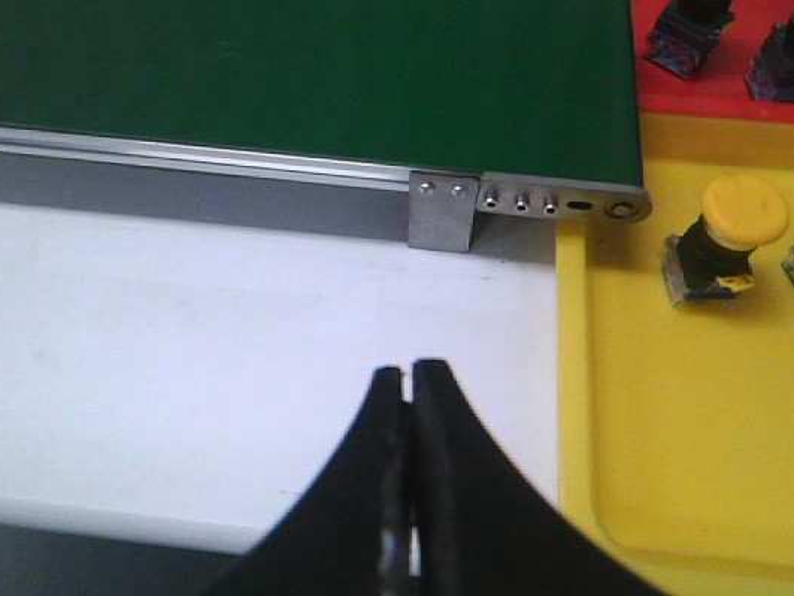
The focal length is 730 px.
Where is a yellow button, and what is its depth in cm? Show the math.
Location: (745, 211)
Endpoints: (702, 212), (788, 212)
Apparent size = 788 - 702 = 86 px
True size ≈ 3.7 cm
Depth = focal length · true size / apparent size = 730 · 3.7 / 86 = 31.4 cm
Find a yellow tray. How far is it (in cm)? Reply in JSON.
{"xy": [723, 427], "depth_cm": 34.9}
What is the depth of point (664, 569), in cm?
29.1
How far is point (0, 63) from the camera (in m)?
0.38
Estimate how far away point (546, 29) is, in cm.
39.5
